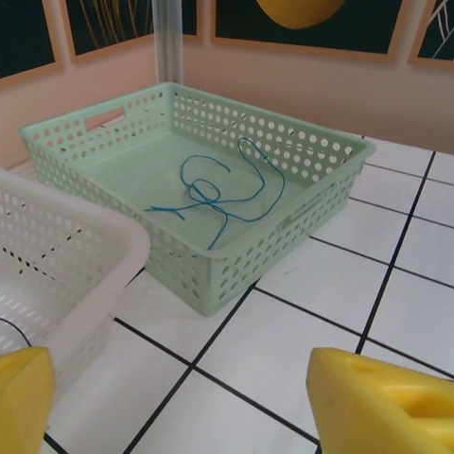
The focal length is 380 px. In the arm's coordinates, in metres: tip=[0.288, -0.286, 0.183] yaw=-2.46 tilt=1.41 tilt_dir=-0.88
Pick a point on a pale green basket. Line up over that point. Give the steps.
Pale green basket: pixel (253, 260)
Going straight down, the gripper lands: below the image
Offset right in the image ~ 0.059 m
Offset up in the image ~ 0.188 m
Image right, in the arm's axes = (cos(yaw), sin(yaw)) = (cos(-2.46), sin(-2.46)) = (-0.777, -0.630)
Image up, in the arm's axes = (-sin(yaw), cos(yaw)) = (0.630, -0.777)
Move = offset right * image right + offset up * image up = 0.059 * (-0.777, -0.630) + 0.188 * (0.630, -0.777) = (0.073, -0.183) m
New position = tip + move = (0.288, -0.286) + (0.073, -0.183) = (0.361, -0.469) m
Distance to move = sqrt(0.073**2 + (-0.183)**2) = 0.197 m
Lined up before the move (within 0.02 m)? 0.197 >= 0.02, so no
